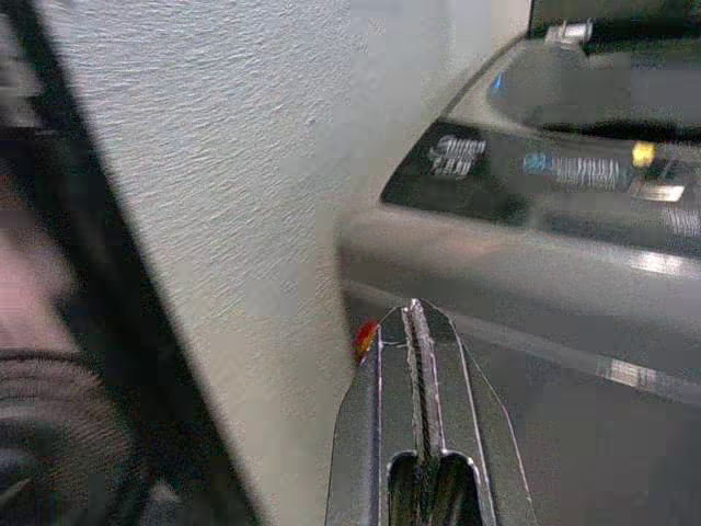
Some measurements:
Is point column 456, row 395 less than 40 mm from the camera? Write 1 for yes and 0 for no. 0
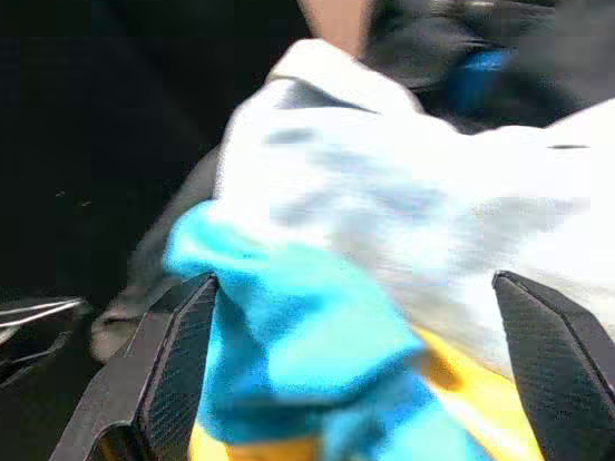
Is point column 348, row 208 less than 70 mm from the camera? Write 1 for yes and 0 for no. 0
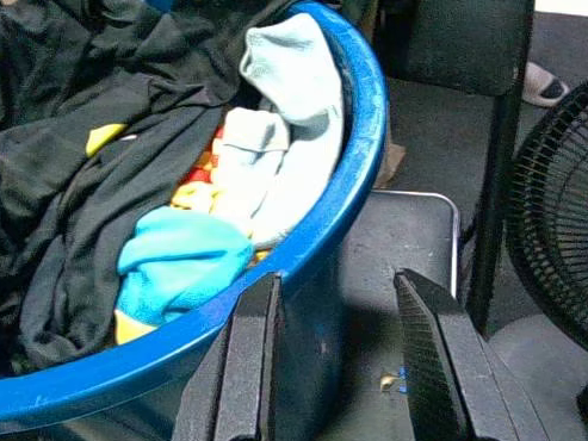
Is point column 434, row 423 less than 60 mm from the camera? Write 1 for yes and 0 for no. 0
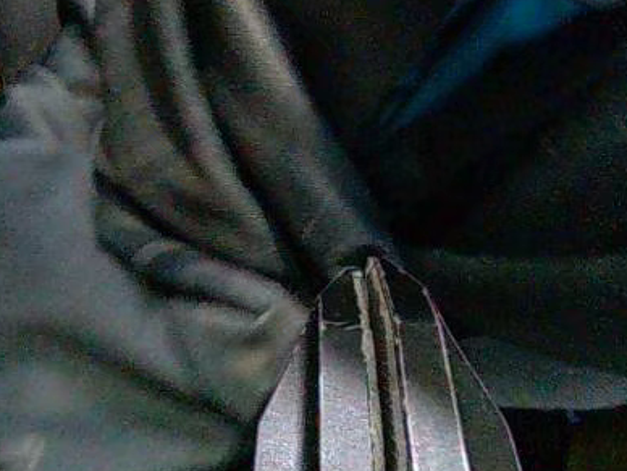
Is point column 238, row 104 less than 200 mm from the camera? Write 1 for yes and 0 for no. 1
